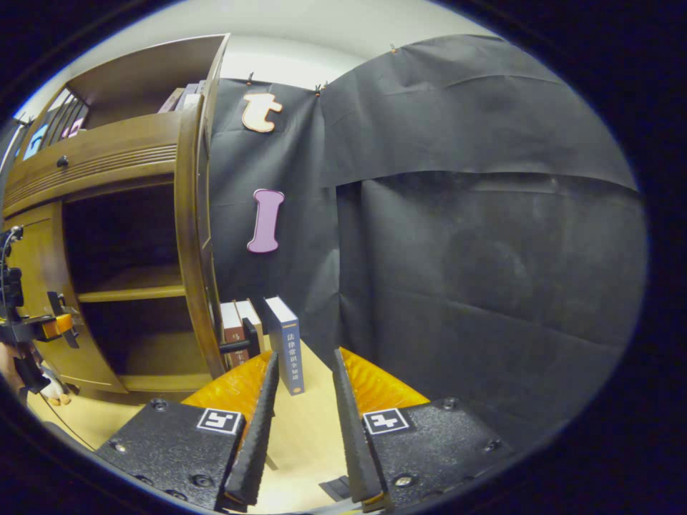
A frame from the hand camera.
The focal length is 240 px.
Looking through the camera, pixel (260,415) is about 64 mm away.
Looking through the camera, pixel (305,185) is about 1077 mm away.
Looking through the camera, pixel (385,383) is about 96 mm away.
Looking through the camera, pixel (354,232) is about 1011 mm away.
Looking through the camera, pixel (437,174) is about 563 mm away.
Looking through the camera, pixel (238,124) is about 841 mm away.
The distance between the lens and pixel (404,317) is 731 mm.
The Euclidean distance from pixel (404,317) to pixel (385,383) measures 681 mm.
